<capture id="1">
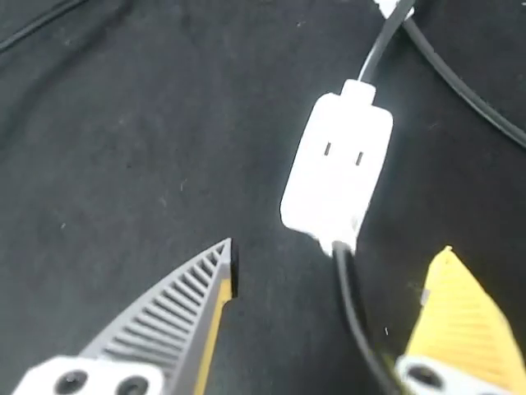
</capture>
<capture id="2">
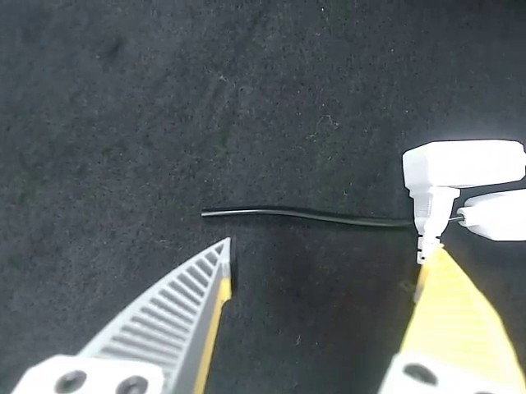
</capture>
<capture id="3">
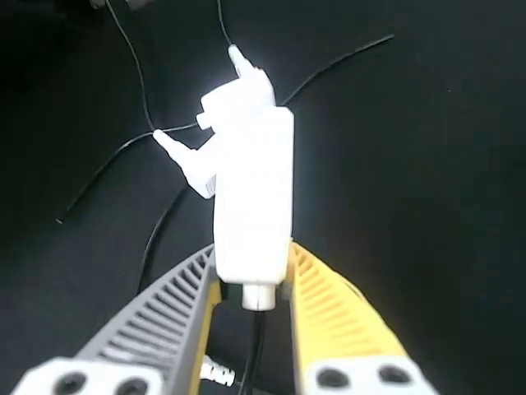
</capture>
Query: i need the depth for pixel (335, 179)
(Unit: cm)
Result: 24.8 centimetres
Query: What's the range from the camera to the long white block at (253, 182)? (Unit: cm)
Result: 11.1 centimetres
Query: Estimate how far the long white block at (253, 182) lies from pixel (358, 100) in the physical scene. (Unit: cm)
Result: 17.4 centimetres
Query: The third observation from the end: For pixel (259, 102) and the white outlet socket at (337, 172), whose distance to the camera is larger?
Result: pixel (259, 102)
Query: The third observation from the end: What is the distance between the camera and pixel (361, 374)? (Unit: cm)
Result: 16.1 centimetres
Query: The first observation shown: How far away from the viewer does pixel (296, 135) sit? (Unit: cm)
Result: 15.2 centimetres
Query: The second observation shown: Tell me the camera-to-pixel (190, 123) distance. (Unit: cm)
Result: 17.6 centimetres
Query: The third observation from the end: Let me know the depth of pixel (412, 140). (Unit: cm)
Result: 15.0 centimetres
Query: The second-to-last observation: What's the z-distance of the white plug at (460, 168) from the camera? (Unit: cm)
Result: 17.0 centimetres
